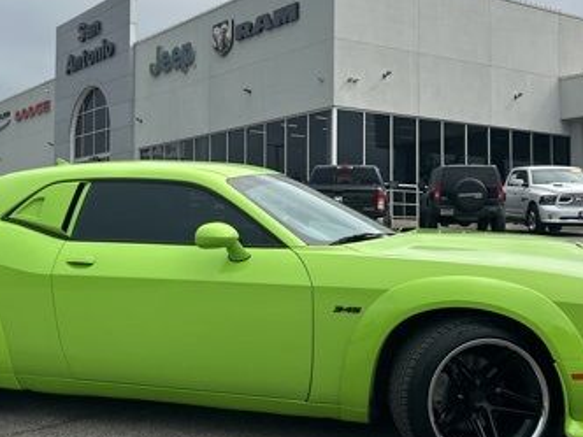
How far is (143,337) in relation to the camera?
394cm

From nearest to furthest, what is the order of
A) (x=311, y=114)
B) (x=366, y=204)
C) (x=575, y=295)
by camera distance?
1. (x=575, y=295)
2. (x=366, y=204)
3. (x=311, y=114)

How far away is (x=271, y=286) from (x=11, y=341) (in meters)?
1.48

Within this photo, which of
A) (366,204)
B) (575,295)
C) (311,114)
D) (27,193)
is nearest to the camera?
(575,295)

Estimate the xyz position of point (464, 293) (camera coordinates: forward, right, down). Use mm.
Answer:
(3566, 737, 323)

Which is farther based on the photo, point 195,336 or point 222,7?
point 222,7

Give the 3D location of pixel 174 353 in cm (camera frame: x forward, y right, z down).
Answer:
(389, -56, 65)

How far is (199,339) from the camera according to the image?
3.85m

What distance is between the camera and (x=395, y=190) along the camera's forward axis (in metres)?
25.6

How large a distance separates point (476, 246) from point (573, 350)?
0.77 meters

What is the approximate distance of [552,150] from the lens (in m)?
30.0

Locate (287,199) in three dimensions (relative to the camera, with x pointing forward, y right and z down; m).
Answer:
(4.45, -0.03, -0.11)

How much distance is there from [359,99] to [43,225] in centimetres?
2121

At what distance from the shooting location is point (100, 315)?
13.1ft

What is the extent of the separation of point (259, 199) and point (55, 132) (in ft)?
133

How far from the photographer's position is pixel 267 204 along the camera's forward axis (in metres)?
4.20

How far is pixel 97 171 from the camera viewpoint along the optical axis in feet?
14.6

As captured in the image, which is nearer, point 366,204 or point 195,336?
point 195,336

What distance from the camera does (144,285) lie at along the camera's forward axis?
3.93 meters

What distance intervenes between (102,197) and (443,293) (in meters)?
1.88

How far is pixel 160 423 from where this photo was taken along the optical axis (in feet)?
14.0

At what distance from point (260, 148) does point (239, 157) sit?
48.9 inches
